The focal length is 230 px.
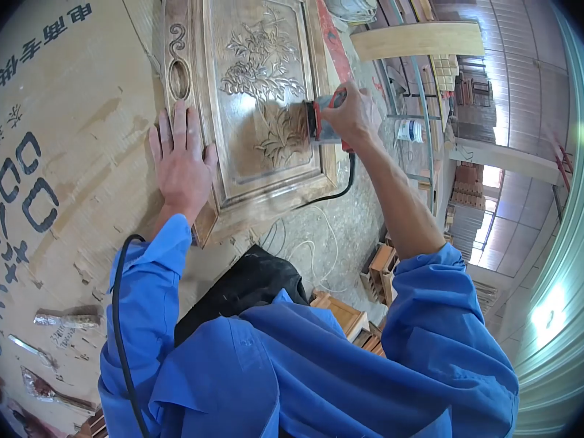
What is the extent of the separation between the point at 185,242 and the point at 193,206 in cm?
5.6

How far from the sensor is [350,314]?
5.403 ft

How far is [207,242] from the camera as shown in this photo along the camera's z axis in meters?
0.376

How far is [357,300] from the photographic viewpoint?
9.616 ft

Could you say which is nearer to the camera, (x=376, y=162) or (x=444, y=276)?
(x=444, y=276)

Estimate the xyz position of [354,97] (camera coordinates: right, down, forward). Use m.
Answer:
(0.106, -0.207, 0.330)

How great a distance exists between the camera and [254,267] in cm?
56.1

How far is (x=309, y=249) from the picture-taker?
1804mm

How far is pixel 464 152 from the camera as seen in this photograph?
6.125 metres

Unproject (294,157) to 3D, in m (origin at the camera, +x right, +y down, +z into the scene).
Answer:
(0.007, -0.134, 0.481)

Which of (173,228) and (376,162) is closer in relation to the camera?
(173,228)

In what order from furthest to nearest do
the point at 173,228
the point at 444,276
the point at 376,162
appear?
the point at 376,162 → the point at 173,228 → the point at 444,276

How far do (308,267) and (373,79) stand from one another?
2.134 m

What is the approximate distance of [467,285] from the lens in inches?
7.68

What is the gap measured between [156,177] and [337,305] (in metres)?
1.771

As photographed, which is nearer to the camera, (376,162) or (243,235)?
(376,162)

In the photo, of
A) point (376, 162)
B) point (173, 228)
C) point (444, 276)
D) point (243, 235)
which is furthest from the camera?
point (243, 235)

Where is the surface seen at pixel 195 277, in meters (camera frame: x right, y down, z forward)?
(-0.185, 0.112, 0.392)

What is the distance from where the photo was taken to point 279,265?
0.578m

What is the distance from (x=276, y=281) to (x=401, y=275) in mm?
331

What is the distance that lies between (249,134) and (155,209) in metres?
0.213

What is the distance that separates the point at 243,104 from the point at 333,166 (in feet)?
0.977

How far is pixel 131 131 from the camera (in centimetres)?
25.5
